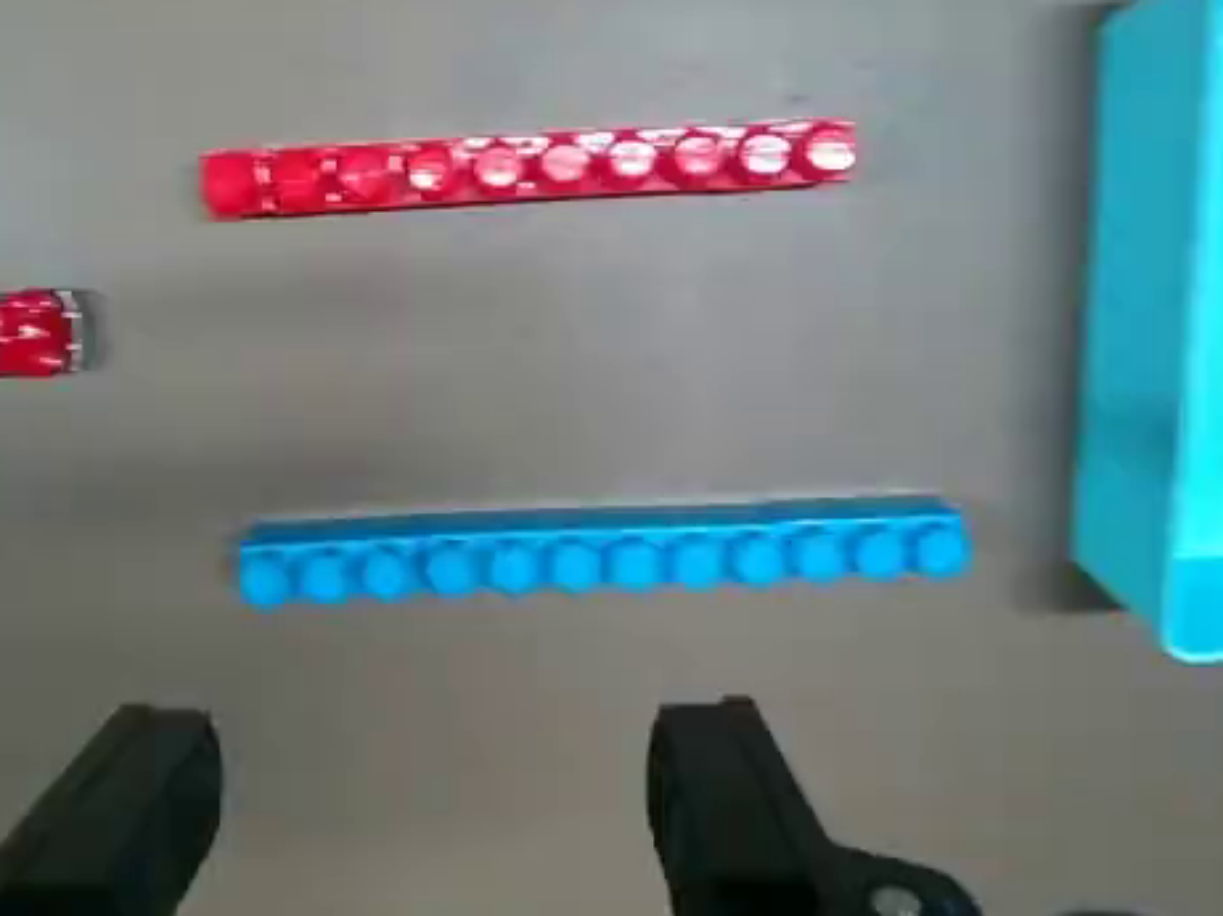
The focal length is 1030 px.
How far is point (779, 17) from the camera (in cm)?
51.6
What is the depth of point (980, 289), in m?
0.545
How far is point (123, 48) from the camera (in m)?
0.516
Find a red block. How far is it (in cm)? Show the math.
Position in the image: (798, 152)
Edges: (202, 186), (855, 151)
Span in the image = sqrt((855 - 202)^2 + (186 - 151)^2) = 654 px
True span: about 30.9 cm
Distance from the camera = focal length * true span / span in the image = 1030 * 30.9 / 654 = 48.7 cm
